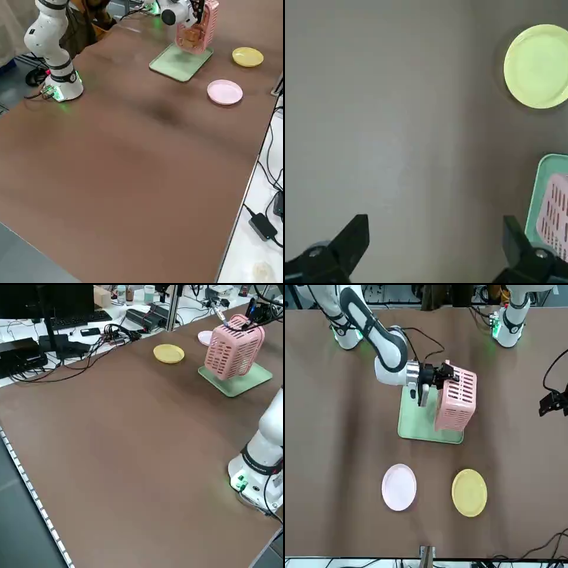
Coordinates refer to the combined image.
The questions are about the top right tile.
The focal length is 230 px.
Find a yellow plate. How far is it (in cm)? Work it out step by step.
Position in the image: (543, 65)
Endpoints: (543, 24), (543, 108)
Apparent size = 108 − 24 = 84 px
True size ≈ 18.7 cm
Depth = focal length × true size ÷ apparent size = 230 × 18.7 ÷ 84 = 51.2 cm
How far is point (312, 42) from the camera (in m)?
0.508
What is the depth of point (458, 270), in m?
0.620
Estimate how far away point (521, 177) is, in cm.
58.3
